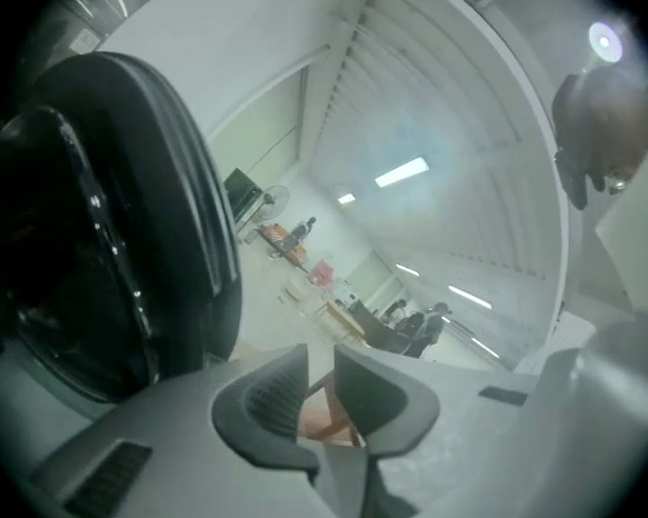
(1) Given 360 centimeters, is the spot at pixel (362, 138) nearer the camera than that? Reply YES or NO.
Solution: YES
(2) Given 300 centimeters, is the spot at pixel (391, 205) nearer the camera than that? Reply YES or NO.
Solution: NO
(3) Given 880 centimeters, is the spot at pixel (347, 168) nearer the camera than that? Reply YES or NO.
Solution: YES
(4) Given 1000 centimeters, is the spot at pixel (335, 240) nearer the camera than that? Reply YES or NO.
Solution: YES
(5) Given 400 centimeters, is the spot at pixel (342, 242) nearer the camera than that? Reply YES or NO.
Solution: NO
